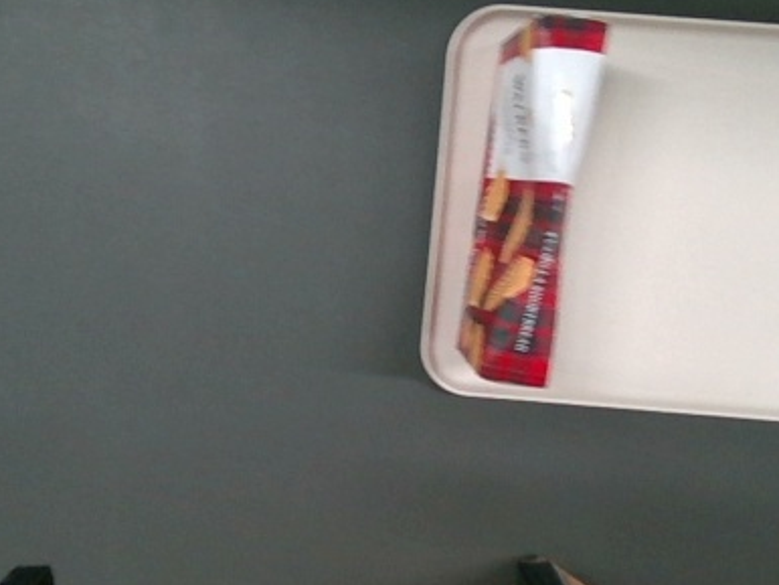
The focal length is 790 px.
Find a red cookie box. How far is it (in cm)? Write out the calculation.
Position in the image: (529, 211)
Edge pixels: (505, 384), (556, 17)
Span in the image = sqrt((556 - 505)**2 + (384 - 17)**2) = 371 px
Physical span ~ 20.8 cm
Distance from the camera = focal length * physical span / span in the image = 790 * 20.8 / 371 = 44.3 cm
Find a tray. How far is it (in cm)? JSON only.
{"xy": [777, 229], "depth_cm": 53.7}
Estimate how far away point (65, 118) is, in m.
0.551
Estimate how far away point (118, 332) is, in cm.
57.5
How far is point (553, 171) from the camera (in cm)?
44.2
